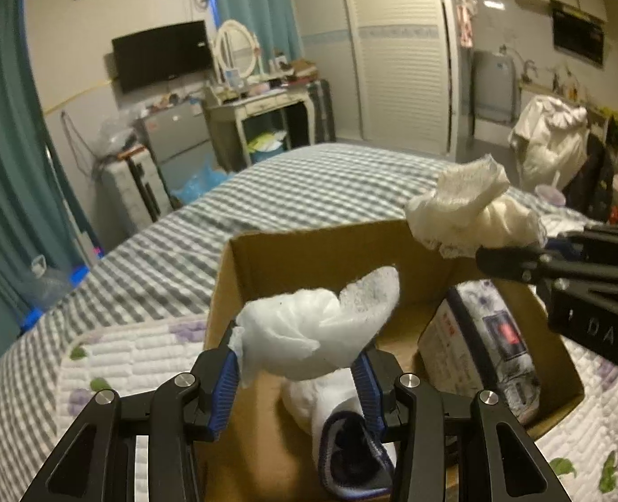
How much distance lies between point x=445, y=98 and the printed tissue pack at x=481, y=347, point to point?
215.2 centimeters
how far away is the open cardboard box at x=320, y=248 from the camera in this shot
21.4 centimeters
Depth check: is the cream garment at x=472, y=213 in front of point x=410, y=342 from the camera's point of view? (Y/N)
Y
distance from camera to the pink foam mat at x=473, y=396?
can't see any pink foam mat
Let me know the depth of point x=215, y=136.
183.9 centimeters
